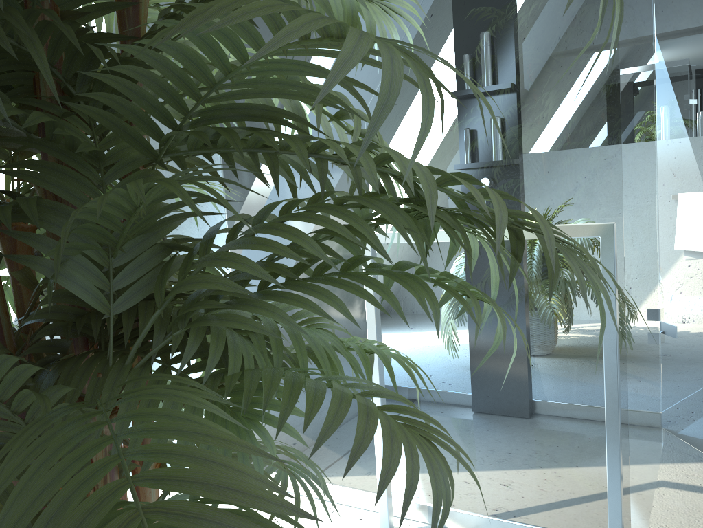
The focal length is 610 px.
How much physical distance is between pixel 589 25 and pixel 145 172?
1.22 m

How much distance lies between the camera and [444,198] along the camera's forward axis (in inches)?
64.4

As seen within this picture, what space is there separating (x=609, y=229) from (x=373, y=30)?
2.46ft

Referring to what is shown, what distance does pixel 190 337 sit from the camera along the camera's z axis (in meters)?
0.52

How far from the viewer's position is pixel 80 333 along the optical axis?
585mm

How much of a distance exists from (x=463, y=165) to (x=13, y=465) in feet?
4.58

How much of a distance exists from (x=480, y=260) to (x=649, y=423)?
1.29 metres

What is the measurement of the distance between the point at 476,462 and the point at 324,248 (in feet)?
4.44

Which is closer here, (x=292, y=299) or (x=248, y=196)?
(x=292, y=299)

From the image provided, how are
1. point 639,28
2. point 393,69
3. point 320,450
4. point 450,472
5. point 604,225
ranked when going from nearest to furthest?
point 393,69 → point 450,472 → point 604,225 → point 320,450 → point 639,28

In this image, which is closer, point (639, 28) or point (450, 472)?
point (450, 472)

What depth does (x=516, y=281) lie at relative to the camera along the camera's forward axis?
5.13ft

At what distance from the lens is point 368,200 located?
507 millimetres

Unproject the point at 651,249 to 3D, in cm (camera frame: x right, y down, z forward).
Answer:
(114, -5, 230)

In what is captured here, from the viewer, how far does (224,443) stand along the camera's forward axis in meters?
0.34

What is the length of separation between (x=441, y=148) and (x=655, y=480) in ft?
4.19

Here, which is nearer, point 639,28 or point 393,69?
point 393,69

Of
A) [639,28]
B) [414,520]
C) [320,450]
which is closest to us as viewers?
[414,520]

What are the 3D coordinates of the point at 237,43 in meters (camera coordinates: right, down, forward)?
(-0.07, -0.14, 0.39)

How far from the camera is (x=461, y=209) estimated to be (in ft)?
1.76

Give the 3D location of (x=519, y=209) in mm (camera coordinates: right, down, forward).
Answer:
(424, -138, 1540)

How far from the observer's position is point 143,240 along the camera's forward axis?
54cm

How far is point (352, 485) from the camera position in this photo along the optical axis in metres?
1.90
